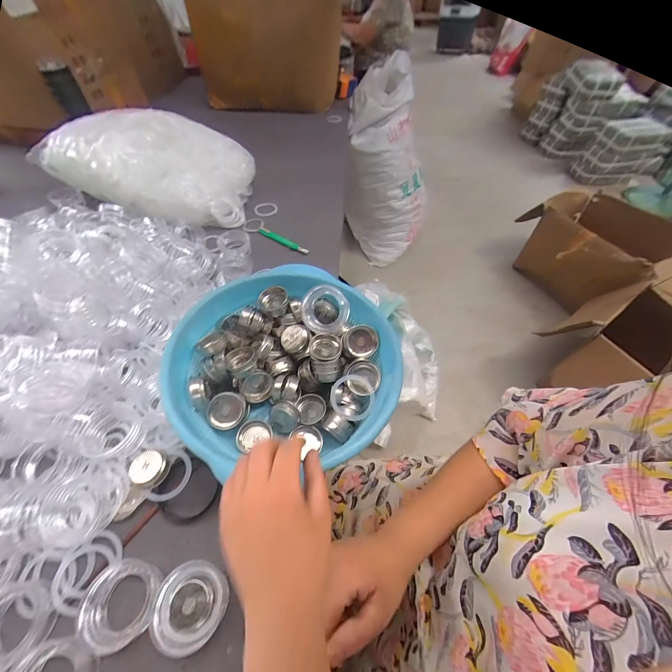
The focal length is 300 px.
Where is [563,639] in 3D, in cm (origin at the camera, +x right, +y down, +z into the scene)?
(13.7, 18.3, 17.9)

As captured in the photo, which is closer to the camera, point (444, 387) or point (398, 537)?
point (398, 537)

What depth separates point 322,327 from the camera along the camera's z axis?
440mm

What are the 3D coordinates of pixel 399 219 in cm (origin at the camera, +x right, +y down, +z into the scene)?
(33.9, -62.0, 157.7)

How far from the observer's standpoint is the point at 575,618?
17.8cm

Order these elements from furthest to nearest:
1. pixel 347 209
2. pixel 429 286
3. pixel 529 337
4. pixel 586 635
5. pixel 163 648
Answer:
pixel 429 286 → pixel 347 209 → pixel 529 337 → pixel 163 648 → pixel 586 635

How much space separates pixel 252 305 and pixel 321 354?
0.133m

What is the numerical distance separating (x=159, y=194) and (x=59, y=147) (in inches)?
10.86

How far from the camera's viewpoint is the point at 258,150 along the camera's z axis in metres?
1.305

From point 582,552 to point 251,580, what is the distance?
0.212 meters

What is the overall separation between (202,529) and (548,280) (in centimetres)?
165.6

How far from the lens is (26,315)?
1.496 feet

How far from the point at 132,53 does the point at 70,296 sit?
1150mm

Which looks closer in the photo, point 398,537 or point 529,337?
point 398,537

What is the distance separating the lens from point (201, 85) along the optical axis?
1.127 m

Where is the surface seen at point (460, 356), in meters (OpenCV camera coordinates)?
(0.554, 0.091, 1.315)

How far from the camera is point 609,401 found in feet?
0.801

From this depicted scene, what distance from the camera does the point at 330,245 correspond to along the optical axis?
171.4cm

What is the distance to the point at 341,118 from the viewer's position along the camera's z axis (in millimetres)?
1137

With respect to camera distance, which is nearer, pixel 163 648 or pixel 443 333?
pixel 163 648

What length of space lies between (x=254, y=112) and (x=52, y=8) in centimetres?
57.7

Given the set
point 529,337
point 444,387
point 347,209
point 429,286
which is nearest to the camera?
point 444,387

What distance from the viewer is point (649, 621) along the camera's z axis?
15.0 cm
